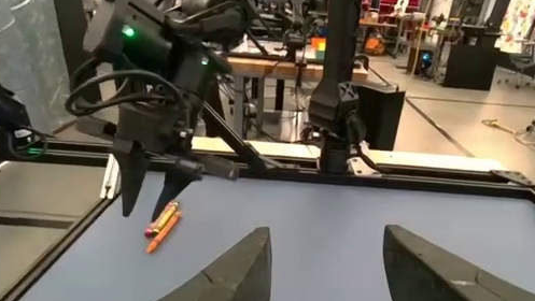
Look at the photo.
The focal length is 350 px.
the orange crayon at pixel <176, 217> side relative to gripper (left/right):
left
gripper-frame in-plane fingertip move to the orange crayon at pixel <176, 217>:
17.8 cm to the left, 16.2 cm down
